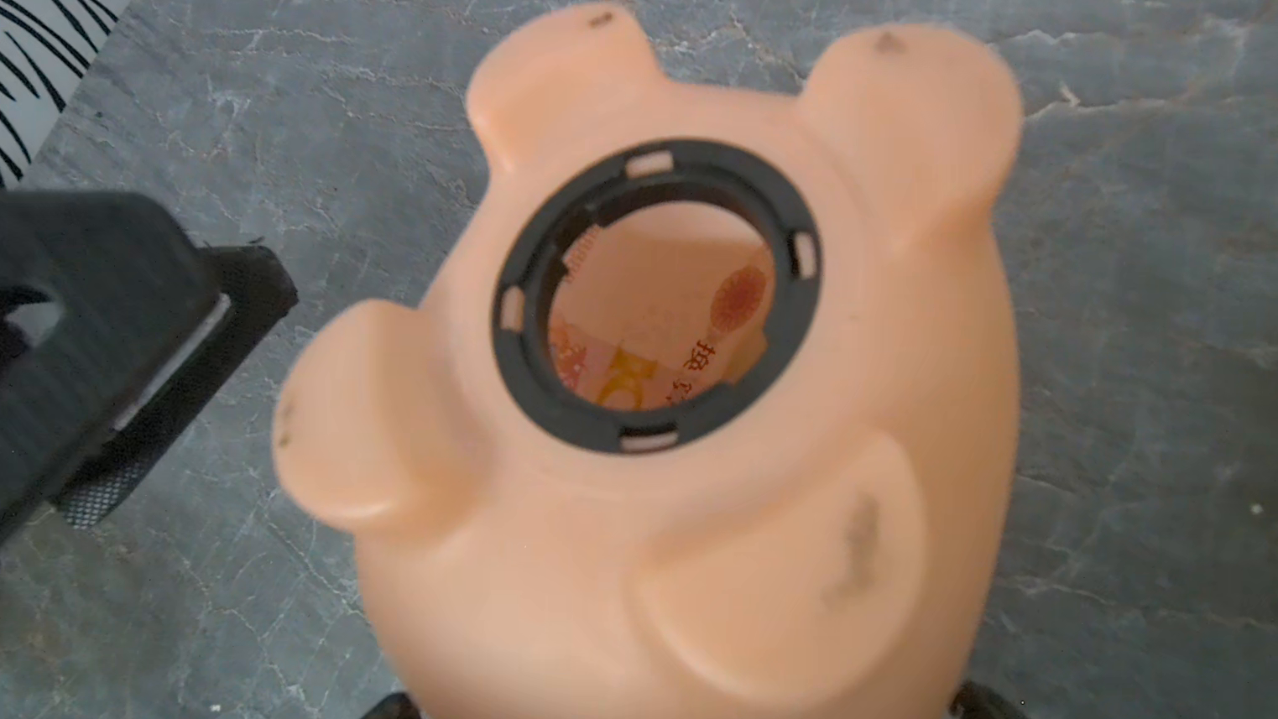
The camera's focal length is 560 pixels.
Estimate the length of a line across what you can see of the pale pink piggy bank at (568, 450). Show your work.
True span: about 9.0 cm
Endpoints: (274, 429), (1012, 482)
Span in the image = sqrt((1012 - 274)^2 + (482 - 429)^2) = 740 px
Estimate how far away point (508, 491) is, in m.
0.066
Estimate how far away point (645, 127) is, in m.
0.080
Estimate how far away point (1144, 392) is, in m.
0.137
